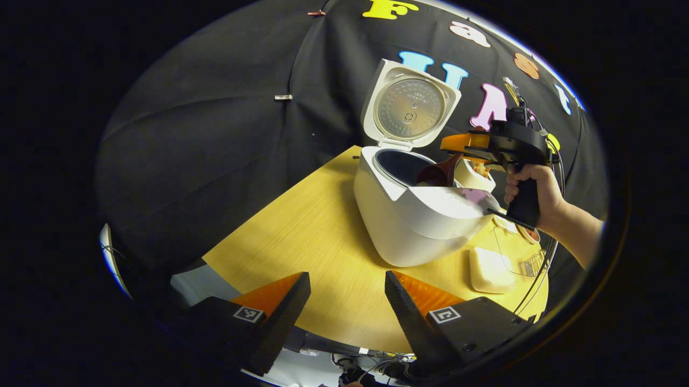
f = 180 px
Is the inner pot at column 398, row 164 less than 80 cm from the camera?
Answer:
Yes
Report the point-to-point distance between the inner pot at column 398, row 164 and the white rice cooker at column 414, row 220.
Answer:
27.7 cm
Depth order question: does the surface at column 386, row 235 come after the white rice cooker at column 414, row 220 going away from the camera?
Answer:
Yes
